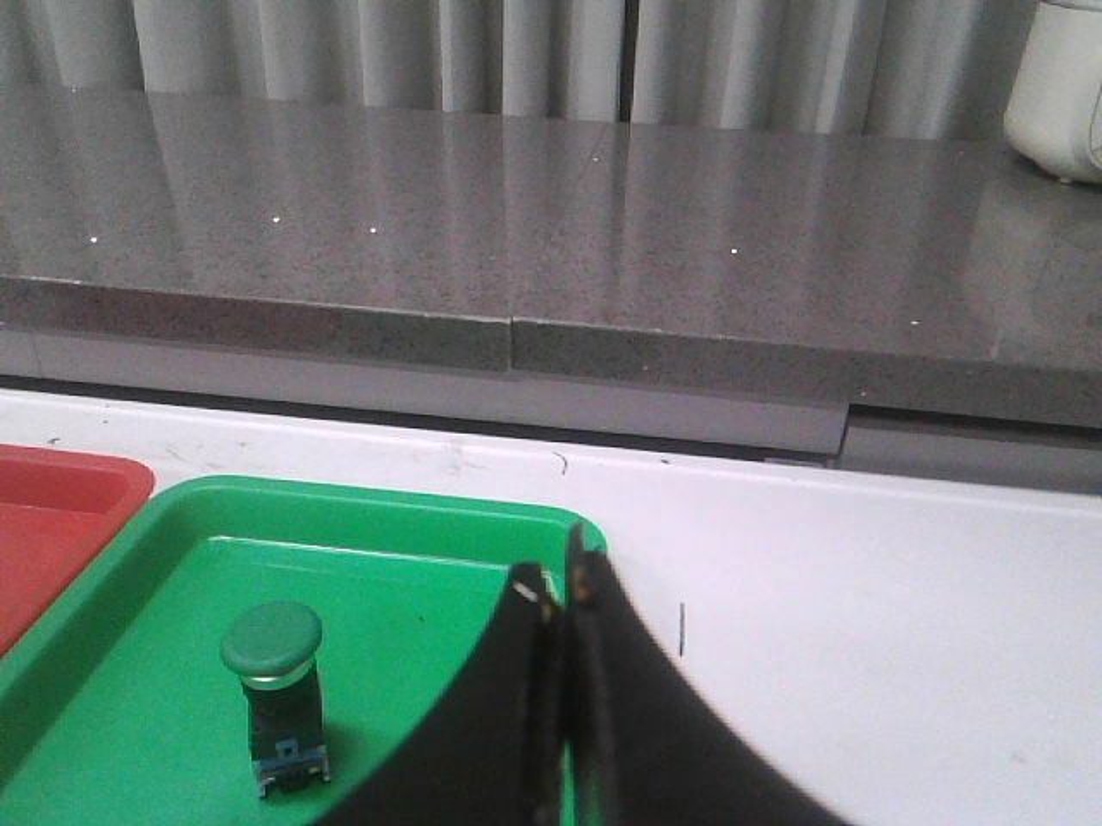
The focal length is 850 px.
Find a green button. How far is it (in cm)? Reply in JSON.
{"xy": [272, 637], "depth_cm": 32.9}
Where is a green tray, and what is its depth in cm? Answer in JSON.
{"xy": [124, 723], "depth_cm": 37.8}
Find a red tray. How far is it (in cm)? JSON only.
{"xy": [66, 503], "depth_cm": 51.2}
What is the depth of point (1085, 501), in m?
0.552
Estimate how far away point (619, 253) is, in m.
0.657
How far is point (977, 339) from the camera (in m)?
0.543
